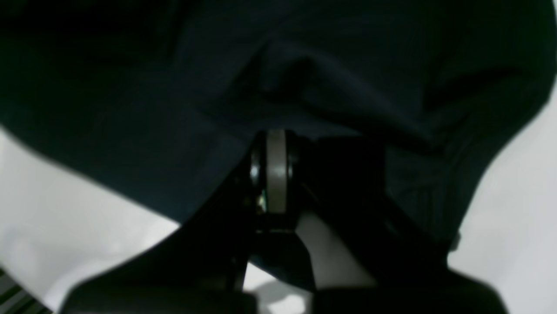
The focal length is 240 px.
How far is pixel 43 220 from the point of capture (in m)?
0.197

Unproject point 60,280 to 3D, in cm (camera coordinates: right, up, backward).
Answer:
(-19.4, -10.9, -20.8)

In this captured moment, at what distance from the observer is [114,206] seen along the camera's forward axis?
186 millimetres

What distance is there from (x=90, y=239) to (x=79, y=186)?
4.6cm

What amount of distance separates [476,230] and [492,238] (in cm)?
1.4

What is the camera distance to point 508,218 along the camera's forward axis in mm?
175

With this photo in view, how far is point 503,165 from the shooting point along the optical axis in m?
0.166

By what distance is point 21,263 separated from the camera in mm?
208

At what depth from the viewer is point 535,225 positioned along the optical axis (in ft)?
0.569

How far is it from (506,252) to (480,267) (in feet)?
0.073

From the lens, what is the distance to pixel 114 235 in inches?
7.56

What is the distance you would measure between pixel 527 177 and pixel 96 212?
12.82 inches

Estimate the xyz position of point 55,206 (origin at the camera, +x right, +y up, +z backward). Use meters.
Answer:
(-0.184, -0.041, -0.193)

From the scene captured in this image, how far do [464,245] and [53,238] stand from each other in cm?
33.5

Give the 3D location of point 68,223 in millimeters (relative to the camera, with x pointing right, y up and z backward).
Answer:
(-174, -55, -195)

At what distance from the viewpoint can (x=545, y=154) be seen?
16.3 centimetres

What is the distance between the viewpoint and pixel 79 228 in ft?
0.641

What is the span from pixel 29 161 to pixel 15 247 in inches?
3.43
